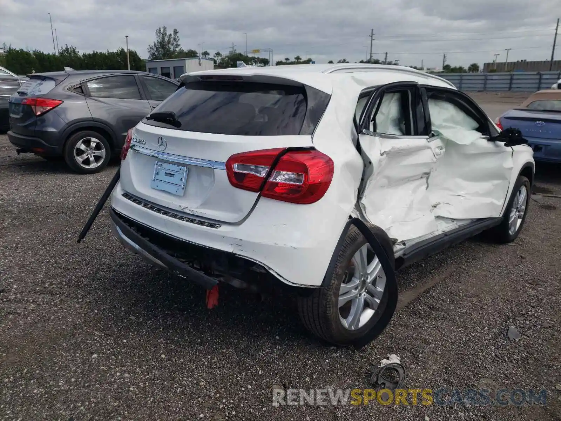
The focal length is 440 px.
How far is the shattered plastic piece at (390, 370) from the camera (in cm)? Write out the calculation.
Endpoints: (371, 372), (406, 372)
Physical size ≈ 19.9 cm
Apparent size = 406 − 371 = 35 px
Depth = focal length × physical size / apparent size = 440 × 19.9 / 35 = 250.2 cm
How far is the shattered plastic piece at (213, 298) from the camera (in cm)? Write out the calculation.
Endpoints: (213, 286), (213, 308)
Physical size ≈ 13.0 cm
Apparent size = 308 − 286 = 22 px
Depth = focal length × physical size / apparent size = 440 × 13.0 / 22 = 260.0 cm
